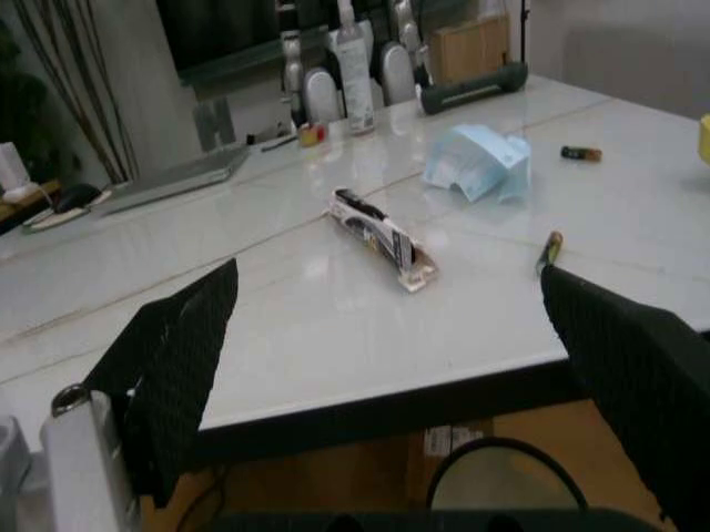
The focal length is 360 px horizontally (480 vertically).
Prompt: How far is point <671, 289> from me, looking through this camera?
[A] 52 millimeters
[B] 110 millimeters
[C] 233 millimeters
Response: [C]

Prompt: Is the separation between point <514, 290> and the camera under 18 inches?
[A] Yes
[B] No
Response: [A]

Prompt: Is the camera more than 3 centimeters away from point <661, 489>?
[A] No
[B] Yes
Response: [B]

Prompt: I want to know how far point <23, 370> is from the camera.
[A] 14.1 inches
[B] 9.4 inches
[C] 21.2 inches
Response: [A]

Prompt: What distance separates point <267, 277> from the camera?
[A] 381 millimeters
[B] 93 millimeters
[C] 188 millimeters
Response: [A]

